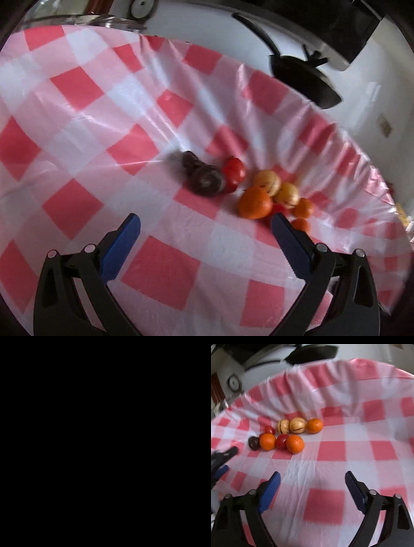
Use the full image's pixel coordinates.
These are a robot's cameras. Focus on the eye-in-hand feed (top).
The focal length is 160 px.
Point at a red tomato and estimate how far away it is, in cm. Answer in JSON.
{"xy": [236, 169], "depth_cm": 23.3}
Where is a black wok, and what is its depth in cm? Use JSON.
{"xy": [303, 80], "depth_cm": 34.2}
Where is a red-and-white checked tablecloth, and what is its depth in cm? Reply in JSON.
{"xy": [86, 144], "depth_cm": 13.4}
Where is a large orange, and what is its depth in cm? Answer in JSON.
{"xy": [255, 203], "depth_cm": 18.1}
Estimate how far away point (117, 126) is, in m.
0.16
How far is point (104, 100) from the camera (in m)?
0.14
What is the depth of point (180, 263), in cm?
12.7
